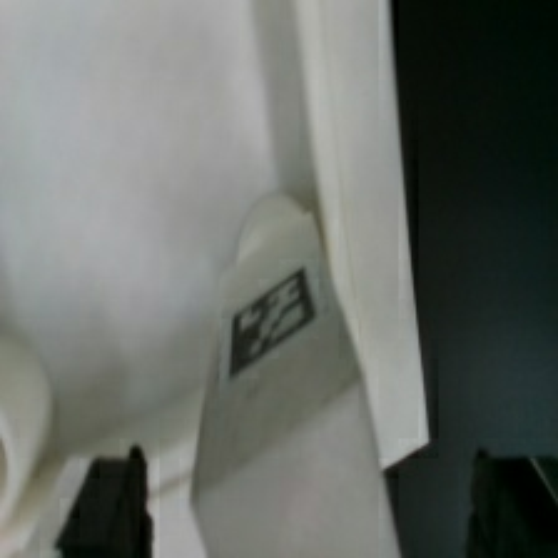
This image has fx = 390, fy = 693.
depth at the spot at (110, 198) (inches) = 6.1
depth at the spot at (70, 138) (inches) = 5.9
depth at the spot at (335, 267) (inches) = 5.3
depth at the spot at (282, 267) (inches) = 4.4
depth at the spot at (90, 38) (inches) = 5.7
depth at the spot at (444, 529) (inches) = 7.4
